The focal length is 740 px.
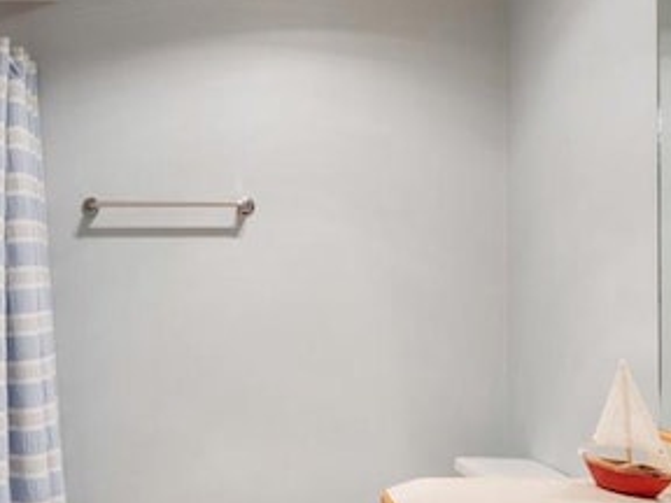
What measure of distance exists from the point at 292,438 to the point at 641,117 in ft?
4.58

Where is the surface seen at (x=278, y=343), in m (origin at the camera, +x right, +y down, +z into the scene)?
(-0.19, 0.30, 2.43)

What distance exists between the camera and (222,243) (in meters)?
2.41

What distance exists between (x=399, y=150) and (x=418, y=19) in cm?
43

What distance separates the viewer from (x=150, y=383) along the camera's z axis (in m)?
2.36

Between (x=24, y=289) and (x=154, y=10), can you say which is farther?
(x=154, y=10)

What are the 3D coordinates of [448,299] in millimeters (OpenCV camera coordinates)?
(361, 161, 2519)

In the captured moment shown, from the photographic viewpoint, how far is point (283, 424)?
242 centimetres

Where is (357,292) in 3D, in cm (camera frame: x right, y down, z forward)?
(6, 14, 247)

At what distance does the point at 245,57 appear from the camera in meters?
2.44

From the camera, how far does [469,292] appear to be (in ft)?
8.30

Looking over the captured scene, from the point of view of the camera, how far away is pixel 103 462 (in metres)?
2.33

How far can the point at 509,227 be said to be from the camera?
2539mm

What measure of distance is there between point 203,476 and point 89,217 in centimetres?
93

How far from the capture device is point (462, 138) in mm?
2549

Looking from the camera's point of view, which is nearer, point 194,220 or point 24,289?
point 24,289

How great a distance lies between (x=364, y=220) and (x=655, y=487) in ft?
4.19

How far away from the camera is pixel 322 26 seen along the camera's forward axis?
8.14 ft

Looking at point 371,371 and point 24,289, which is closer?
point 24,289

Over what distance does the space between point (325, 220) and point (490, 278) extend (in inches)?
22.8

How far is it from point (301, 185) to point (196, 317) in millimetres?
555
